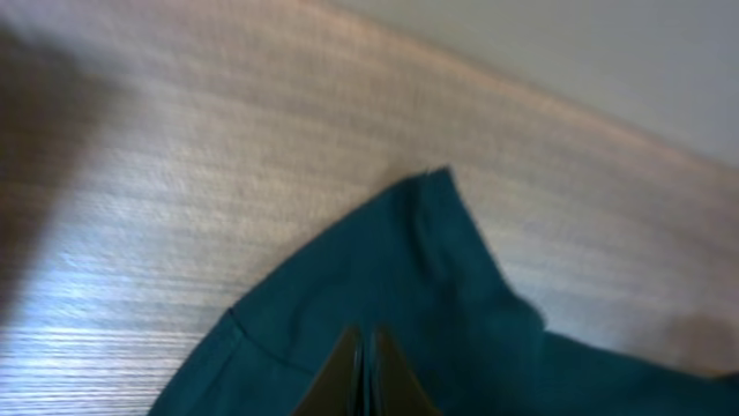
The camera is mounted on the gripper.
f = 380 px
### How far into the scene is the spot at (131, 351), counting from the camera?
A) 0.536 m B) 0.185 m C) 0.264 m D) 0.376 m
B

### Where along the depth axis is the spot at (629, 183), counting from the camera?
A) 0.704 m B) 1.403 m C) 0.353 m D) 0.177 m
C

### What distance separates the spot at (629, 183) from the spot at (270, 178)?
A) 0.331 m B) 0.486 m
A

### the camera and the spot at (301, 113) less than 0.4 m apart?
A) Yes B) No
A

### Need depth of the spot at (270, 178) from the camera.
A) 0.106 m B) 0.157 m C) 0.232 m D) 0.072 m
C

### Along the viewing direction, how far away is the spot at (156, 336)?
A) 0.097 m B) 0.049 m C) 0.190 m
C

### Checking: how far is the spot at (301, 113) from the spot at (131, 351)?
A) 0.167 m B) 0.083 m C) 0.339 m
A

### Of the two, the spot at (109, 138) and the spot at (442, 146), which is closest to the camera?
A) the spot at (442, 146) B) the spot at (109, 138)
B

